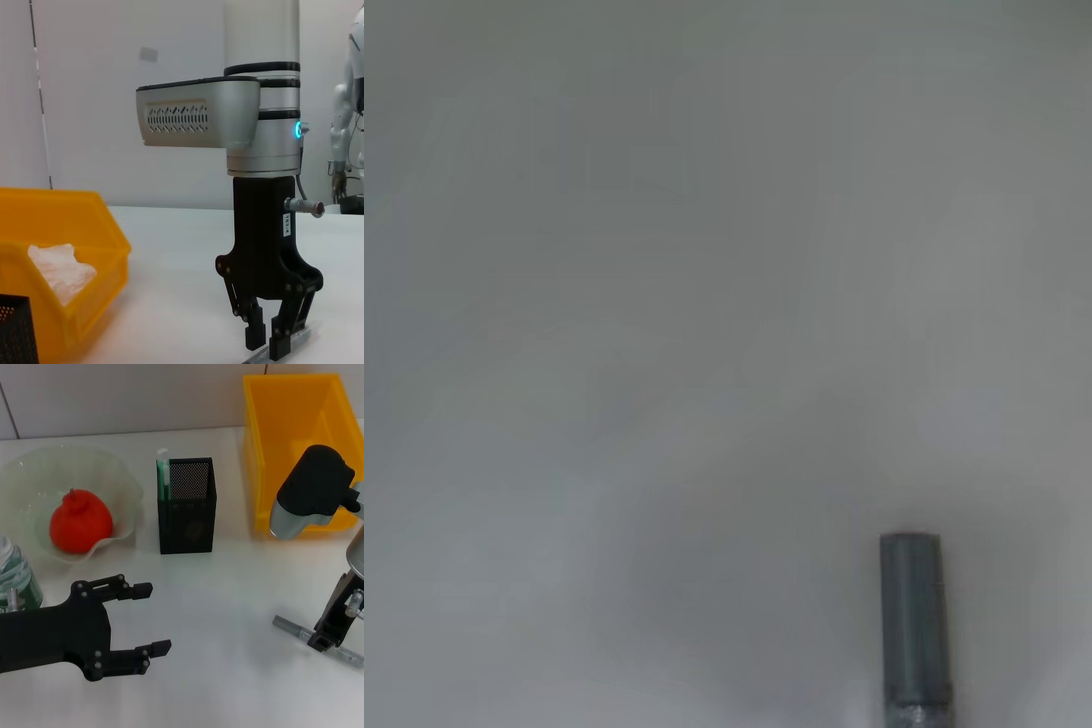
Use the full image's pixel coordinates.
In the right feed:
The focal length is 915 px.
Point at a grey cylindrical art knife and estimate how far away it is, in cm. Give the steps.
Location: (911, 613)
Edge pixels: (883, 631), (946, 629)
Size in the image = sqrt((946 - 883)**2 + (631 - 629)**2) = 63 px
Physical size ~ 1.3 cm
Distance from the camera = focal length * physical size / size in the image = 915 * 1.3 / 63 = 18.9 cm
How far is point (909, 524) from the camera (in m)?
0.198
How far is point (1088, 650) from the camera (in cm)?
19.1
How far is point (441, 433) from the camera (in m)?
0.210
